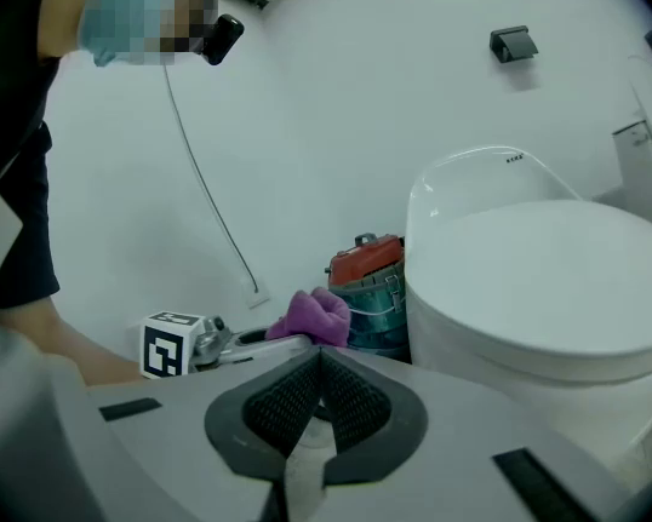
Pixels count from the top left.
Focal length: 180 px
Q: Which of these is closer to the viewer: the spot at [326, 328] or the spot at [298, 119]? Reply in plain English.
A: The nearer one is the spot at [326, 328].
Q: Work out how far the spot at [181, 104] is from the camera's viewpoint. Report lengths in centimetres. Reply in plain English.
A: Roughly 44.1 cm from the viewpoint.
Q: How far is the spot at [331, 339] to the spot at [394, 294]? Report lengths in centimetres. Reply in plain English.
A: Somewhere around 40.6 cm.
